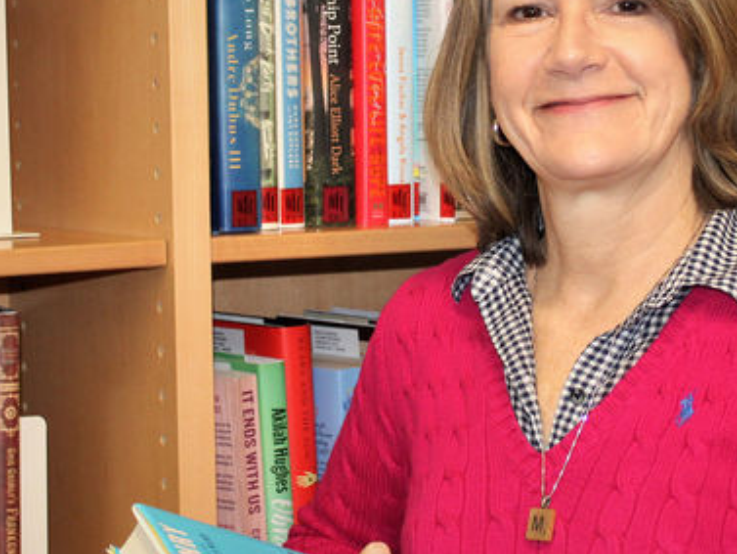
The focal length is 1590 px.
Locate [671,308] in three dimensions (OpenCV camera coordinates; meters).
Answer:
(0.23, 0.02, 1.21)

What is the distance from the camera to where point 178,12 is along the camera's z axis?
4.31 ft

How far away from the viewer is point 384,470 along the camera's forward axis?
4.68 ft

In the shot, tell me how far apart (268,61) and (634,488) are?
0.54 m

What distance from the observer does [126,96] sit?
54.6 inches

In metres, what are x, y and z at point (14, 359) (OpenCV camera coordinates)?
(-0.31, 0.07, 1.37)

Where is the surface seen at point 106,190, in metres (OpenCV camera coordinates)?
(-0.23, -0.08, 1.43)

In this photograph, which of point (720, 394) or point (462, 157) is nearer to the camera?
point (720, 394)

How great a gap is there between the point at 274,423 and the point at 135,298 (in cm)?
21

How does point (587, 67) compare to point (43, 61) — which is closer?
point (587, 67)

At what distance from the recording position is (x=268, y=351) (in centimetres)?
154

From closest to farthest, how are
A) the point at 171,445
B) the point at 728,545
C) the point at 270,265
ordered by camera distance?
the point at 728,545, the point at 171,445, the point at 270,265

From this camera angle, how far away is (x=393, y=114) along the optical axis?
1.53m

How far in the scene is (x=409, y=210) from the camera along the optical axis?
1.54 m

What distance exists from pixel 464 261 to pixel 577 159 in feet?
0.69

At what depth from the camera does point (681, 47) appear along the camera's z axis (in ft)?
4.12

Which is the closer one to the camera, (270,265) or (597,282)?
(597,282)

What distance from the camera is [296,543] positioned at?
1451 millimetres

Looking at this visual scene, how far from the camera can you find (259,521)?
152 centimetres

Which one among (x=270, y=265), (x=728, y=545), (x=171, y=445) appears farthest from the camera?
(x=270, y=265)

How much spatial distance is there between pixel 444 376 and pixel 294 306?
1.81ft

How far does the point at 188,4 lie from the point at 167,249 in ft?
0.67

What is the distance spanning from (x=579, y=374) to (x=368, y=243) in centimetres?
30
